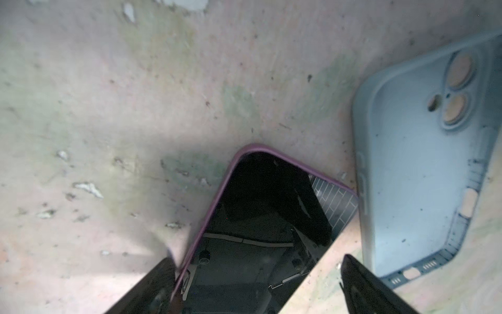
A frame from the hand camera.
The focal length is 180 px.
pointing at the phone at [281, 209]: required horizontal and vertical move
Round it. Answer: Roughly 2 centimeters right and 2 centimeters up.
